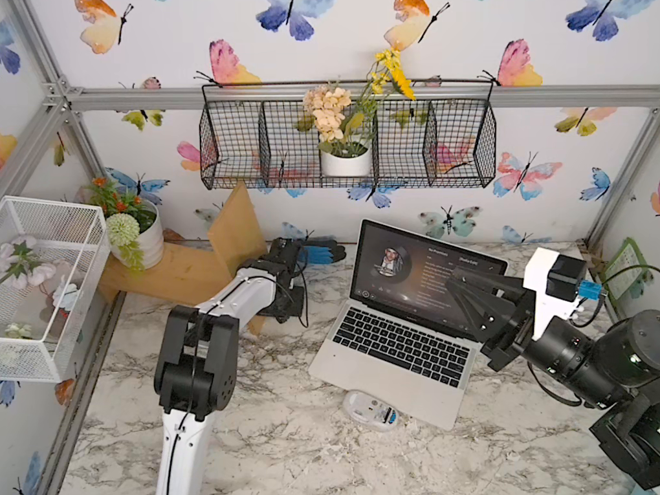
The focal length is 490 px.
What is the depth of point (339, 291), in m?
1.141
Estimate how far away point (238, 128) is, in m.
0.985
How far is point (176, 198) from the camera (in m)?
1.169
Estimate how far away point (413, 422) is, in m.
0.933
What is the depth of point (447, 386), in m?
0.973
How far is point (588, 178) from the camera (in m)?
1.118
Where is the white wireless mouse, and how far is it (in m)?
(363, 406), 0.922 m
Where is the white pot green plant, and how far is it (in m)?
(134, 231), 0.956 m
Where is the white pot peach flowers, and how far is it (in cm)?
(346, 128), 87.9 cm
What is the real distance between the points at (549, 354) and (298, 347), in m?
0.622
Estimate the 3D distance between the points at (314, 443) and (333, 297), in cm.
34.5
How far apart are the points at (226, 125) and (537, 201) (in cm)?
73.1
